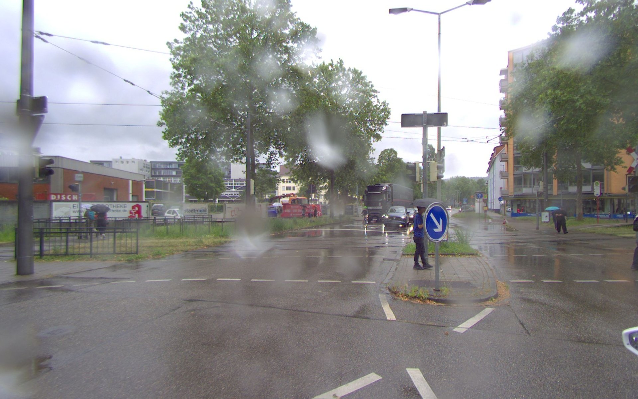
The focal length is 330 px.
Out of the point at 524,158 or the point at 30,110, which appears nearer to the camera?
the point at 30,110

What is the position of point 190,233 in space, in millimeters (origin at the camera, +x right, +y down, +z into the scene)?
(-7018, 1614, 17533)

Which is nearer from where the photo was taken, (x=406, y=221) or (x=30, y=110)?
(x=406, y=221)

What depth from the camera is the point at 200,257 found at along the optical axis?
14.4 meters

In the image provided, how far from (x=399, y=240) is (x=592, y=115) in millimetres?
16860

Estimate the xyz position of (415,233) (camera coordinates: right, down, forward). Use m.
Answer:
(1.66, 0.53, 5.80)

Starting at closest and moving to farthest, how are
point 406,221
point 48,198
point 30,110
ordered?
point 406,221 < point 30,110 < point 48,198

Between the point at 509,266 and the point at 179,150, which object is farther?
the point at 179,150

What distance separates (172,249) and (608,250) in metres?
15.5

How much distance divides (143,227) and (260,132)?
9281 millimetres

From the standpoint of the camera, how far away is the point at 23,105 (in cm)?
803

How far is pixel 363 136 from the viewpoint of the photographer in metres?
30.7

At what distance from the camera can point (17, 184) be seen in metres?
7.99

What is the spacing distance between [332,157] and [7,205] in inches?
921

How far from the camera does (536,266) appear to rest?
976 inches

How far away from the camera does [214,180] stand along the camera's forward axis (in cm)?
5532

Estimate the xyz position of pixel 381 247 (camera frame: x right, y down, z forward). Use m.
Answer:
(1.07, 0.78, 5.86)

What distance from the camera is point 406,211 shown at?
5.85 m

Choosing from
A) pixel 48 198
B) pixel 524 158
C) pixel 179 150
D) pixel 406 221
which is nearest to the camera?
pixel 406 221

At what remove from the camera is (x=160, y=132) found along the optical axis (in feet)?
70.5

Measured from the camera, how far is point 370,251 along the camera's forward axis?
5.96 meters

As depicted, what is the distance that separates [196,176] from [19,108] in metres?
46.2

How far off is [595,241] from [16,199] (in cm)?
2046
